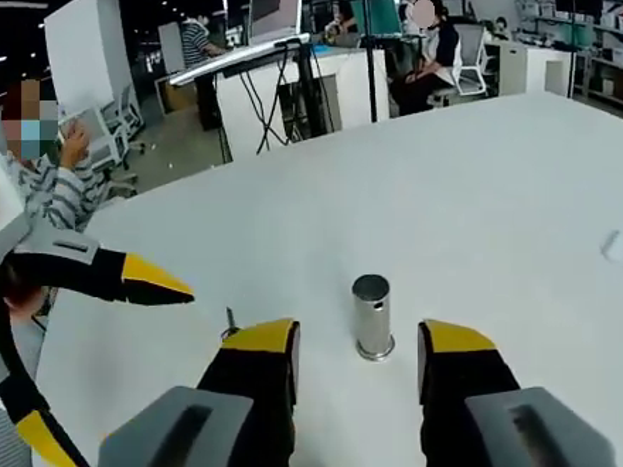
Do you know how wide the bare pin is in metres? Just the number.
0.019
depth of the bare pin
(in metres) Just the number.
0.144
